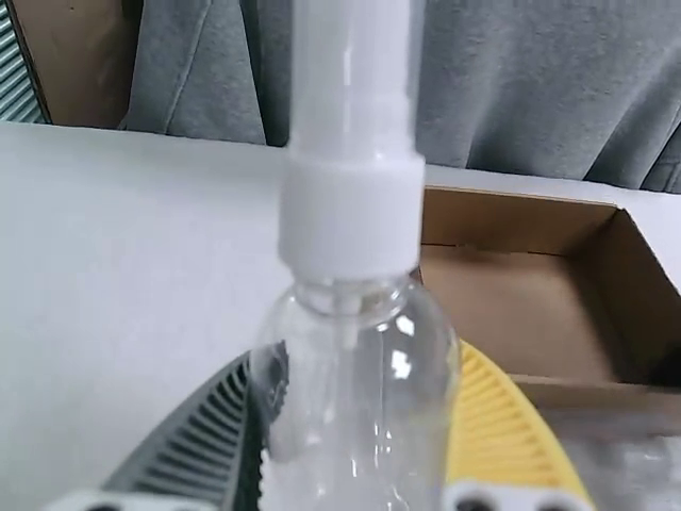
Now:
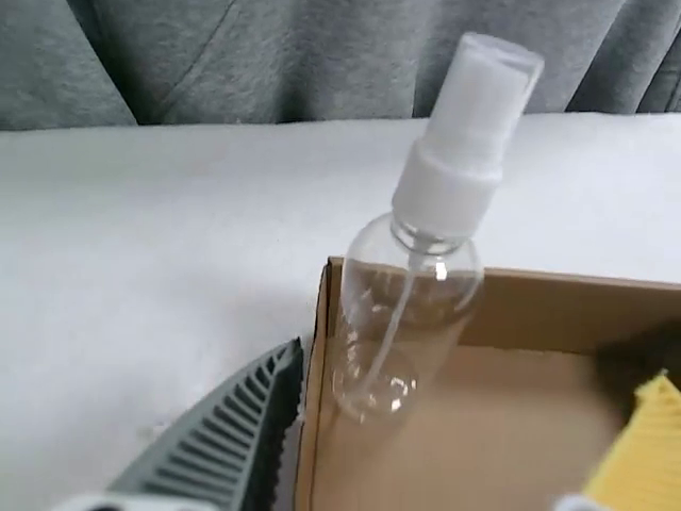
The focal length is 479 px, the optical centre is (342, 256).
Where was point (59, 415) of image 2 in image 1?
[219, 311]
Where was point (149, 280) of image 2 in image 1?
[274, 246]
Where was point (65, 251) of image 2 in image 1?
[219, 220]
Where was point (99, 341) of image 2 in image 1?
[243, 275]
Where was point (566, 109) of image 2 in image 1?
[583, 178]
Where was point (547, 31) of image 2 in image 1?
[569, 121]
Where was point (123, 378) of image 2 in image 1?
[259, 298]
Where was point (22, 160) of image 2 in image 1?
[188, 159]
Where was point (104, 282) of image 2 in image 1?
[245, 242]
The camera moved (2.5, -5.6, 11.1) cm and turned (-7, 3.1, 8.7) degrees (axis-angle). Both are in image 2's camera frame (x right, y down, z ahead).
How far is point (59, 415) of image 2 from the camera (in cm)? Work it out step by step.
Same point in image 1: (219, 311)
Lens distortion: small
Without the rotation = (219, 311) rotated by (7, -3.1, -8.7) degrees = (198, 273)
Disparity in y = 273 - 415 = -142 px
Pixels from centre = 273 - 256 = 17 px
Depth = (focal length * move down - pixels from centre * move ahead) / disparity = (479 * (-5.6) - 17 * 11.1) / (-142) = (-2682.4 - 188.7) / (-142) = -2871.1 / (-142) = 20.2 cm
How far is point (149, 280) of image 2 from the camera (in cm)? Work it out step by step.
Same point in image 1: (274, 246)
Lens distortion: small
Without the rotation = (274, 246) rotated by (7, -3.1, -8.7) degrees = (241, 199)
Disparity in x = 241 - 149 = 92 px
Pixels from centre = 241 - 342 = -101 px
Depth = (focal length * move right - pixels from centre * move ahead) / disparity = (479 * 2.5 - (-101) * 11.1) / 92 = (1197.5 - (-1121.1)) / 92 = 2318.6 / 92 = 25.2 cm
